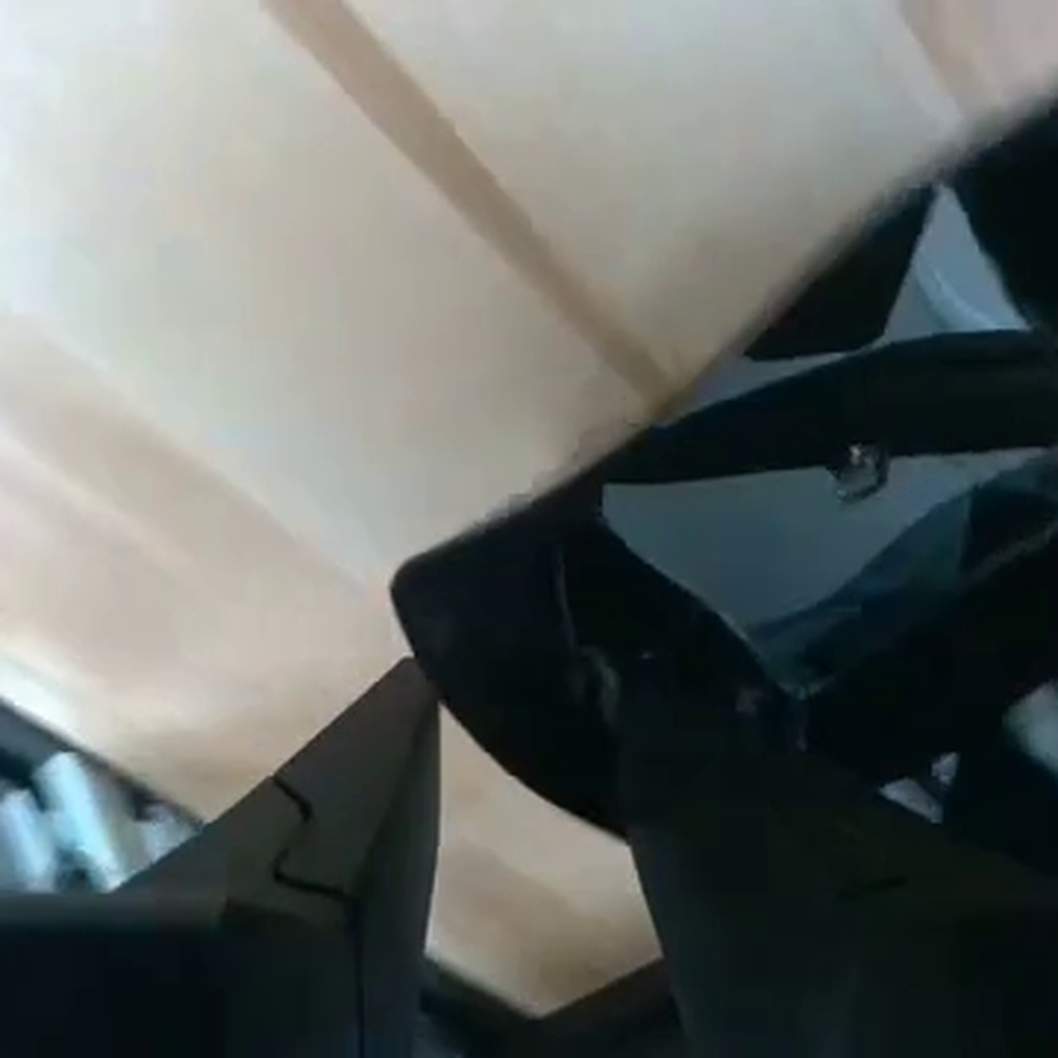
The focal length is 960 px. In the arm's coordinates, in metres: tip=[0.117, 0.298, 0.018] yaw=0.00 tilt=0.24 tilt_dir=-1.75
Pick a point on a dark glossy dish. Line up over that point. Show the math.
Dark glossy dish: pixel (527, 665)
Where the gripper would land: (531, 609)
Offset right in the picture ≈ 0.000 m
Offset up in the picture ≈ -0.008 m
Picture right, in the arm's axes = (cos(yaw), sin(yaw)) = (cos(0.00), sin(0.00)) = (1.000, 0.000)
Picture up, in the arm's axes = (-sin(yaw), cos(yaw)) = (0.000, 1.000)
Move = offset right * picture right + offset up * picture up = 0.000 * (1.000, 0.000) + (-0.008) * (0.000, 1.000) = (0.000, -0.008) m
Target = tip + move = (0.117, 0.298) + (0.000, -0.008) = (0.117, 0.290) m
Distance to move = sqrt(0.000^2 + (-0.008)^2) = 0.008 m
Lined up before the move (within 0.02 m)? 0.008 < 0.02, so yes
